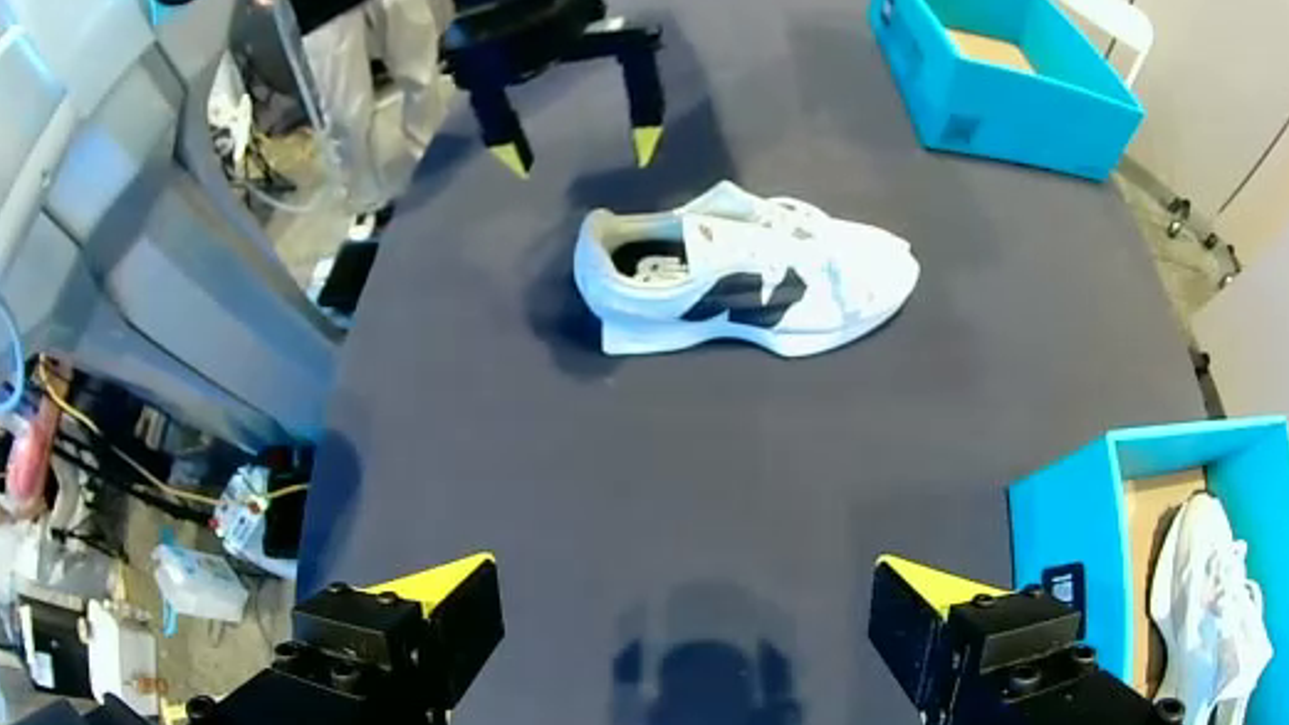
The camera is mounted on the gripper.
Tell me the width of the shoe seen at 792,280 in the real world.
11.9 cm
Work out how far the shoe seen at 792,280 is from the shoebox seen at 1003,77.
36.8 cm
